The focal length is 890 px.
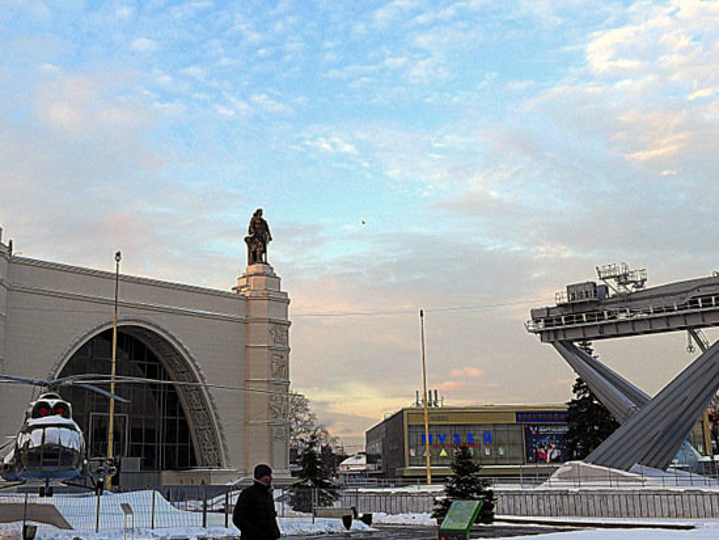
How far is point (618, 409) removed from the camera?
4918cm

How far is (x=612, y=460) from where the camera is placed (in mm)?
45061

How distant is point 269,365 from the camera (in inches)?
2684

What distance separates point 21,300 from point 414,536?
39.2 m

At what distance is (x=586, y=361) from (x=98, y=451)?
1341 inches

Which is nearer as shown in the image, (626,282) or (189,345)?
(626,282)

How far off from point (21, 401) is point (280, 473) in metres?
21.4

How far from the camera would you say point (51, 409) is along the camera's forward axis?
36.7 meters

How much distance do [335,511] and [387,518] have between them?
13.5 feet

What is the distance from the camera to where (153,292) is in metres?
64.3

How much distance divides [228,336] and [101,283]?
1123 cm

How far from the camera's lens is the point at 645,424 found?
45.8 metres

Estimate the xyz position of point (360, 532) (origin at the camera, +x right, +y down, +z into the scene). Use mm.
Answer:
(11, 8286, 28299)

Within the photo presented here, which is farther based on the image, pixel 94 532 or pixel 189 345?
pixel 189 345

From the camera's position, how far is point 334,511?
108 feet

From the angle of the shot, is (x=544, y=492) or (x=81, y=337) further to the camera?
(x=81, y=337)

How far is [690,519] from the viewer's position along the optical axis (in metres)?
34.2

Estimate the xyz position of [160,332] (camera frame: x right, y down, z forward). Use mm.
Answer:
(-14463, 4519, 63994)

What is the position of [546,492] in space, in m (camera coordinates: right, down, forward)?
(8.00, 9.55, 39.08)

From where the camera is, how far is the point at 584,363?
166 feet

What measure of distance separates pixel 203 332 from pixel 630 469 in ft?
110

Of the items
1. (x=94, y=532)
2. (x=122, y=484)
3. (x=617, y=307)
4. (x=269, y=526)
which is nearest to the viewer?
(x=269, y=526)

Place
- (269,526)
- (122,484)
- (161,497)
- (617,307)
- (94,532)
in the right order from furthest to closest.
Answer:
(122,484)
(617,307)
(161,497)
(94,532)
(269,526)
